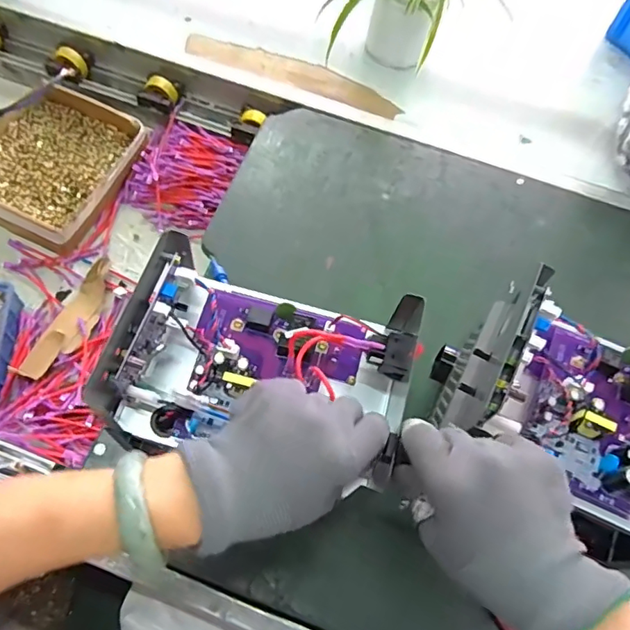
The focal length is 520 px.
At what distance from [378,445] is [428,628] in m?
0.255

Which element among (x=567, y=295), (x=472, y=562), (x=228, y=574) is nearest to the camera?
(x=472, y=562)

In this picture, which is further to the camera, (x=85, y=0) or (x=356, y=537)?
(x=85, y=0)

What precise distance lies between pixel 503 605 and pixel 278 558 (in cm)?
25.9

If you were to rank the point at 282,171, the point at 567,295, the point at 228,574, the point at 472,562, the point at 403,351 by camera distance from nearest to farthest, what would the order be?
the point at 472,562
the point at 403,351
the point at 228,574
the point at 567,295
the point at 282,171

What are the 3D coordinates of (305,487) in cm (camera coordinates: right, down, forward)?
(-0.6, 10.0, 29.0)

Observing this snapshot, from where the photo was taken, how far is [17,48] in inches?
32.28

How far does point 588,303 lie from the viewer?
61.9cm

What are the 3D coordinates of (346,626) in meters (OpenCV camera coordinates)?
(0.028, 0.287, 0.451)

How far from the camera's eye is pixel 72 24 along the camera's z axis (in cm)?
76.7

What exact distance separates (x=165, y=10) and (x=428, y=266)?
56.4cm

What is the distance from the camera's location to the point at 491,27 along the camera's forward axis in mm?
779

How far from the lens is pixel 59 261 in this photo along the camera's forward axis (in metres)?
0.686

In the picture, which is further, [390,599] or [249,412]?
[390,599]

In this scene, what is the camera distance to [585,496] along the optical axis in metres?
0.389

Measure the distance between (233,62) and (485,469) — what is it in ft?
2.247

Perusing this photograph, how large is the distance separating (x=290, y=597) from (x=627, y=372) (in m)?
0.348

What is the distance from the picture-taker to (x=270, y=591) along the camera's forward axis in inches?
18.02

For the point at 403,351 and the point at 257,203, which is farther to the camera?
the point at 257,203

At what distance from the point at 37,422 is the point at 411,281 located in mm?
459

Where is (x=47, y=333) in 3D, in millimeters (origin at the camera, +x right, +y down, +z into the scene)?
(-337, 25, 631)

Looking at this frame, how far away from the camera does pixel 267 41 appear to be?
0.811 m

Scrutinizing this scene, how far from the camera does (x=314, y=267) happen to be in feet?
2.044
